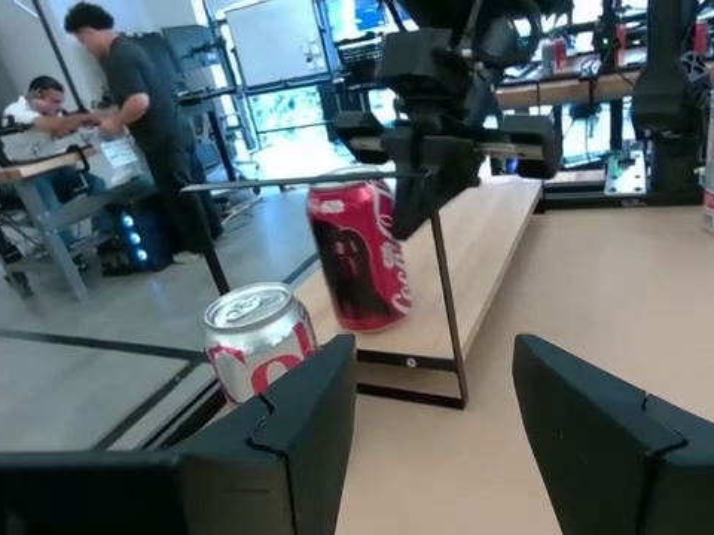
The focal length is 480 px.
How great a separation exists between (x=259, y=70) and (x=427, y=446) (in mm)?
3746

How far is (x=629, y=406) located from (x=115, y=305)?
335.6 cm

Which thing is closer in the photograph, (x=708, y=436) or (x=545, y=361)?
(x=708, y=436)

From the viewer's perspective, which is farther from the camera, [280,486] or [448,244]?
[448,244]

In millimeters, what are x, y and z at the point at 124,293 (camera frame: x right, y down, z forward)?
(-1494, 168, 3201)

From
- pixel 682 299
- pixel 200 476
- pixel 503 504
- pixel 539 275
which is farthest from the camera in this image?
pixel 539 275

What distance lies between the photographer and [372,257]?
34.7 cm

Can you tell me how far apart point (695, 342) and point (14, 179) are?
3.734 metres

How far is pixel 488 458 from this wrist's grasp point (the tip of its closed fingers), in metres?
0.230

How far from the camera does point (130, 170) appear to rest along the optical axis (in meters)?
3.521

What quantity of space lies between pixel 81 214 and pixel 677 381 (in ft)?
12.145

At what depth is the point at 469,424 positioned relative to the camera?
334 millimetres

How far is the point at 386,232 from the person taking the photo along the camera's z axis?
1.126ft

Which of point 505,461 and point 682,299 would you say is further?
point 682,299

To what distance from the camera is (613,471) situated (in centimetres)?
6.4

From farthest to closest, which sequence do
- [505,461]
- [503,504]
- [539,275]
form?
1. [539,275]
2. [505,461]
3. [503,504]

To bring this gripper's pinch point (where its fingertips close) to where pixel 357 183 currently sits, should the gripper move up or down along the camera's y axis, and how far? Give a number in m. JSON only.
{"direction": "up", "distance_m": 0.077}

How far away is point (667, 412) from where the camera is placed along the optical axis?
0.215 feet

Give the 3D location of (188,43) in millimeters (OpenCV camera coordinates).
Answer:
(-1257, -1676, 3694)

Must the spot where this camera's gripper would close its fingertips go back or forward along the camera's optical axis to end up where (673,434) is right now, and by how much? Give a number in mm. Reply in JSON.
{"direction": "back", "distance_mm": 49}

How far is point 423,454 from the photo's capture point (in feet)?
1.051

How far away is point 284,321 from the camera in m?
0.287

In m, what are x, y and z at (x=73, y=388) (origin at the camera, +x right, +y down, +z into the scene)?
(-1.282, 0.551, 2.258)

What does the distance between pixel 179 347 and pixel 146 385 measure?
288 mm

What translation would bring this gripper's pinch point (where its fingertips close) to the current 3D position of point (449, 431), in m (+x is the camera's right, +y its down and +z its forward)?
(0.048, 0.095, 0.225)

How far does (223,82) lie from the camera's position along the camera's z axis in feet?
12.238

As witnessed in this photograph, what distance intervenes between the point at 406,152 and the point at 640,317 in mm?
247
